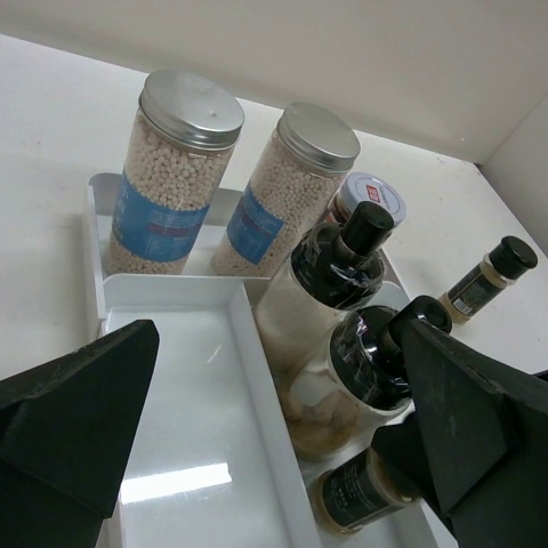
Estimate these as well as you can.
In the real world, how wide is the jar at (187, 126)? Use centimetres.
The jar at (187, 126) is approximately 5.5 centimetres in width.

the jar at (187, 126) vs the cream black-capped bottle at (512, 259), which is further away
Between the cream black-capped bottle at (512, 259) and the jar at (187, 126), the one that lies farther from the camera is the cream black-capped bottle.

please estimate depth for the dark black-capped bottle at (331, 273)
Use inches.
The distance from the camera to the dark black-capped bottle at (331, 273) is 10.5 inches.

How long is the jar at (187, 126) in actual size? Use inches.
Along its longest axis, the jar at (187, 126) measures 5.2 inches.

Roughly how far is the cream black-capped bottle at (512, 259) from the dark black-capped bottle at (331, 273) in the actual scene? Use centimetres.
A straight line from the cream black-capped bottle at (512, 259) to the dark black-capped bottle at (331, 273) would be 24.3 centimetres long.

